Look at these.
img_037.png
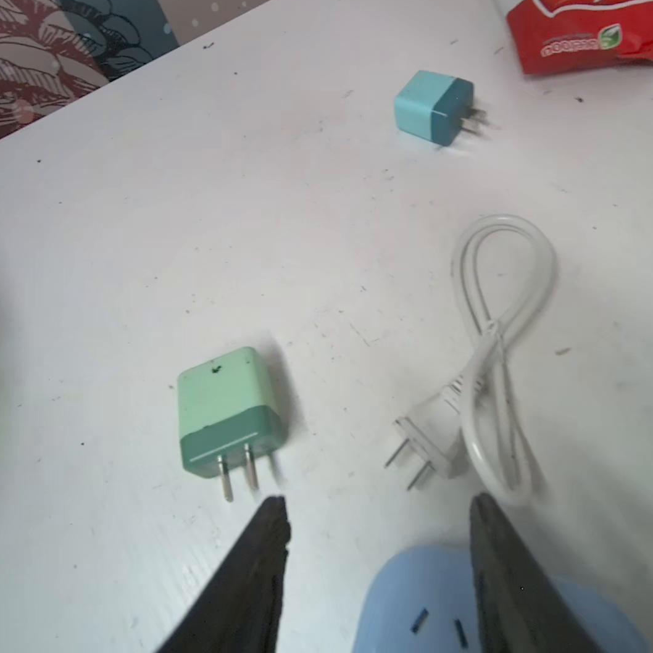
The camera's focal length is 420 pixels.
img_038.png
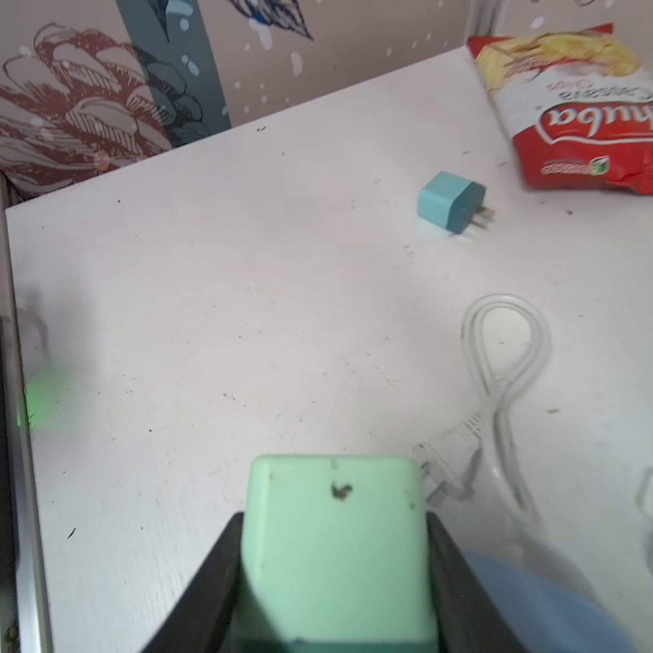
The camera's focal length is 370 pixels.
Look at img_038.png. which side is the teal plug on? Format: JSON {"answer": "right"}
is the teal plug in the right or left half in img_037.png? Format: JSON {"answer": "right"}
